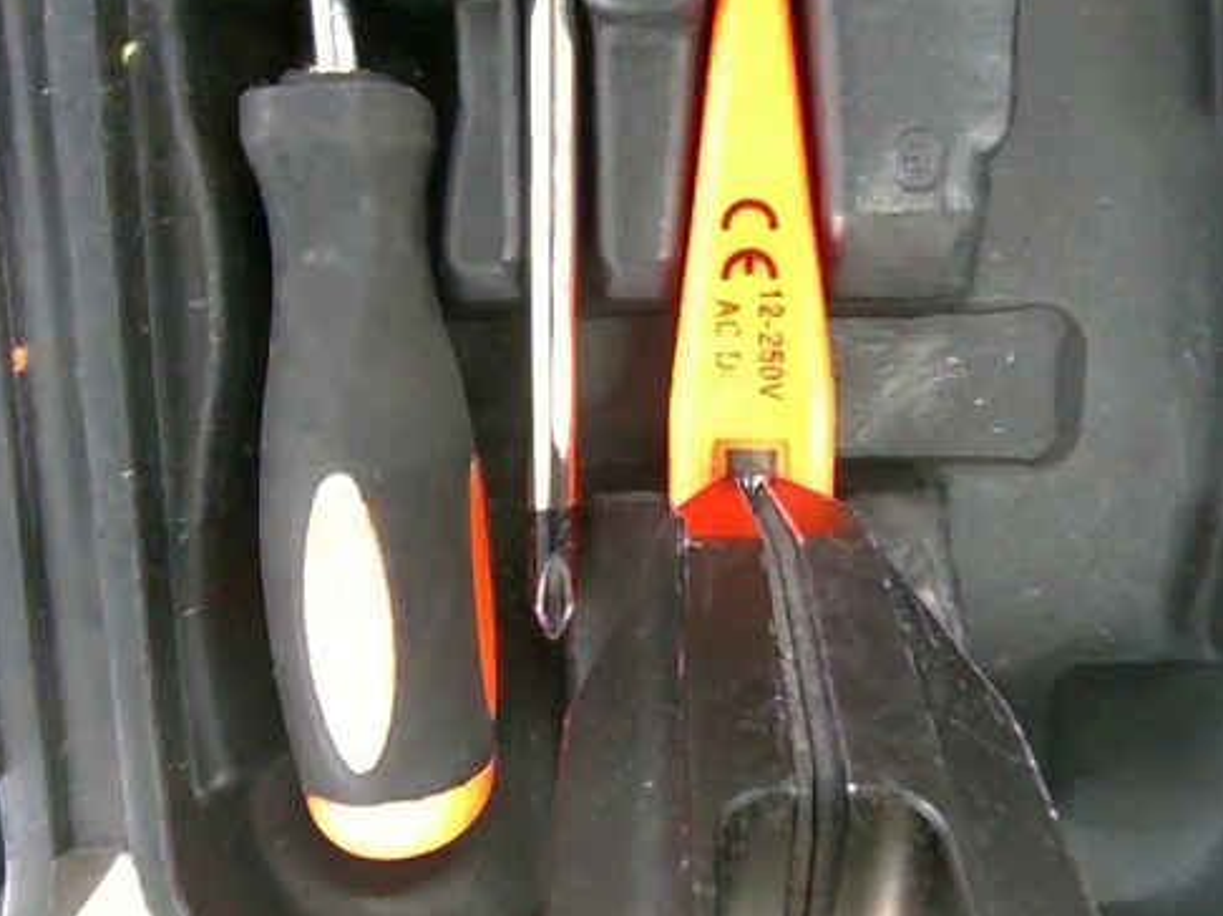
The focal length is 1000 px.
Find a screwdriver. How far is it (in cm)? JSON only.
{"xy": [373, 507], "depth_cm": 9.5}
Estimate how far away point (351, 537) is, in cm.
9.5
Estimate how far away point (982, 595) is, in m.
0.12
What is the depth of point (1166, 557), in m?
0.12
